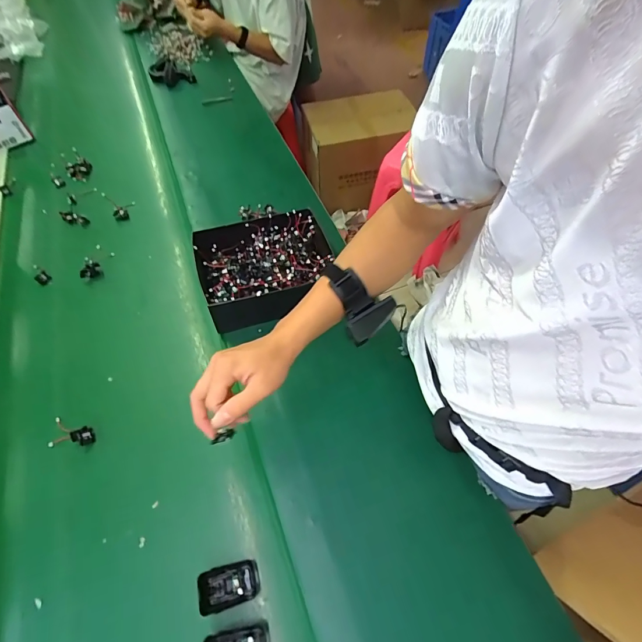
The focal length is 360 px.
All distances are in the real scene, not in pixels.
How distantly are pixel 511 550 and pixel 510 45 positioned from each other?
1.884 ft

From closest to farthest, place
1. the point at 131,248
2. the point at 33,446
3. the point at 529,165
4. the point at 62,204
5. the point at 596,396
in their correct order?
the point at 529,165 < the point at 596,396 < the point at 33,446 < the point at 131,248 < the point at 62,204

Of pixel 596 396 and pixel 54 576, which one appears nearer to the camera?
pixel 596 396

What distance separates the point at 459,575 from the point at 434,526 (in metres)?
0.062

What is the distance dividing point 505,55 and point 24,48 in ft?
7.051

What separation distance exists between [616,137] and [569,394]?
7.47 inches

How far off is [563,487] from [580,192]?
0.349 m

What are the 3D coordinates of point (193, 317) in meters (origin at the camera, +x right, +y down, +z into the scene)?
(-0.240, -0.006, 0.682)

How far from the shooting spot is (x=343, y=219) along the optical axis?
1787 mm

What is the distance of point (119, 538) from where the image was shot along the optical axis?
0.503 meters

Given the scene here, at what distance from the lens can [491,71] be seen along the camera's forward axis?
21.1 cm

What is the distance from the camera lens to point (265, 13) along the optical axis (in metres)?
1.189

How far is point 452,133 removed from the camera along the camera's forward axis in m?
0.265

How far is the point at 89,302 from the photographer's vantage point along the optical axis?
2.413ft

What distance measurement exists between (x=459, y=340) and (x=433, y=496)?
305 mm

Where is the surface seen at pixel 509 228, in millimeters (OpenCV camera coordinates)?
(135, -67, 261)

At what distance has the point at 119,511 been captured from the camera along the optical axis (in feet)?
1.710

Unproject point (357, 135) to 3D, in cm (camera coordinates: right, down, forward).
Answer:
(16.6, -84.5, 165.4)

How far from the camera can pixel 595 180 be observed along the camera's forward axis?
19.9 centimetres

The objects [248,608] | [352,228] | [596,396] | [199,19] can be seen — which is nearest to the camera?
[596,396]

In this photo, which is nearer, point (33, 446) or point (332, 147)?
point (33, 446)

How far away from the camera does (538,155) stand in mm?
209

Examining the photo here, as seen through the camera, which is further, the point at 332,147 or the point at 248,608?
the point at 332,147
